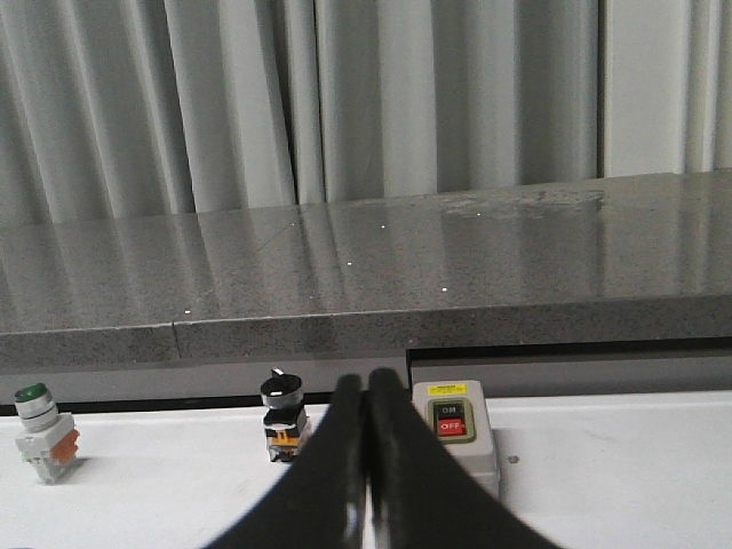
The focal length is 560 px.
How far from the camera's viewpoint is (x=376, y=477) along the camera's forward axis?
0.088 metres

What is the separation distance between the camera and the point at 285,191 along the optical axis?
45.59 inches

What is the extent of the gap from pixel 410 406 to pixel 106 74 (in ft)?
4.071

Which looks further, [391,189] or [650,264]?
[391,189]

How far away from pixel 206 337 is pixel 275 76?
704mm

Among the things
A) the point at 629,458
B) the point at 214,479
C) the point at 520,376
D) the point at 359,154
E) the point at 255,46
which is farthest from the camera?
the point at 359,154

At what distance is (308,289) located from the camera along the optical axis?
23.83 inches

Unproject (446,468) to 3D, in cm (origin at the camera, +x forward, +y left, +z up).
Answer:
(7.7, -1.2, -2.8)

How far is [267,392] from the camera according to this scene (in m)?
0.461

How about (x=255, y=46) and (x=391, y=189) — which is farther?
(x=391, y=189)

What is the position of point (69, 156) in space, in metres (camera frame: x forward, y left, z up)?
(1.233, 0.636, 0.228)

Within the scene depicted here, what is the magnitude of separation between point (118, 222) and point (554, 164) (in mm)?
883

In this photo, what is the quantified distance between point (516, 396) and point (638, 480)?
5.72 inches

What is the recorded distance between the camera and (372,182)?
1.175 metres

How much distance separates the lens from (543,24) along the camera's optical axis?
1.051m

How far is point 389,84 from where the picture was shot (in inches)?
43.45

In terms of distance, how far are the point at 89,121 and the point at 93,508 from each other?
0.970 meters

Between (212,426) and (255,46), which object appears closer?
(212,426)

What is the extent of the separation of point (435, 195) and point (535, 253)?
474 millimetres

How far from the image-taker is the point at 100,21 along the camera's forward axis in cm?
111.8

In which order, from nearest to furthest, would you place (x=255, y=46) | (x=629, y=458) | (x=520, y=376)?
(x=629, y=458), (x=520, y=376), (x=255, y=46)

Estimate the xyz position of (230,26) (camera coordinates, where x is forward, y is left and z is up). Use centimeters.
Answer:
(106.5, 24.7, 44.0)

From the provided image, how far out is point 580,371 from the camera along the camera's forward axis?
1.729ft
